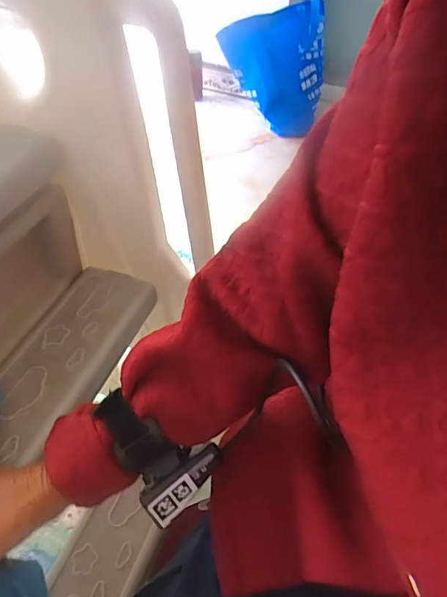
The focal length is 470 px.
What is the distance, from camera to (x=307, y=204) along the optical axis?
0.255 metres

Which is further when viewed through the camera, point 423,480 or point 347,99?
point 347,99

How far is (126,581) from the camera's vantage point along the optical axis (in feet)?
1.643

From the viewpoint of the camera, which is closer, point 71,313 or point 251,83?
point 71,313

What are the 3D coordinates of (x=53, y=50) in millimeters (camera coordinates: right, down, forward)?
(-152, -222, 418)

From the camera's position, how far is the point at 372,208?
0.178m

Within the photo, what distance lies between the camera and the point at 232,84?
1.993m

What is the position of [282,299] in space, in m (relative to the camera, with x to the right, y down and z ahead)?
(0.038, 0.000, 0.305)

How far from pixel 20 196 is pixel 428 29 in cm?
39.8

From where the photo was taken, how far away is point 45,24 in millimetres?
400

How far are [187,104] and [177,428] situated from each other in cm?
30.7

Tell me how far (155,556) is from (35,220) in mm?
389

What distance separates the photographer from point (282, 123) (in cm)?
170.2

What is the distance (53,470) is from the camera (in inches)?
12.48

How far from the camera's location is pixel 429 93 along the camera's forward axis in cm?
15.5

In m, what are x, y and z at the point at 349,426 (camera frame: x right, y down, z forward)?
(0.060, 0.060, 0.224)

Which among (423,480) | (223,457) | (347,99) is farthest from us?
(223,457)

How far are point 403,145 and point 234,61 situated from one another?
1640 millimetres

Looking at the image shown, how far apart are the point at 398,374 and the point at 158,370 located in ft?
0.536

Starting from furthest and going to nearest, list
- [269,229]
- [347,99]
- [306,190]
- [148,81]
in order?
[148,81], [269,229], [306,190], [347,99]

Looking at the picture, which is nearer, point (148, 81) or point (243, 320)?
point (243, 320)

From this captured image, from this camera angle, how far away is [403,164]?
0.542 feet

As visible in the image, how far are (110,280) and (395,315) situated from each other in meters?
0.431
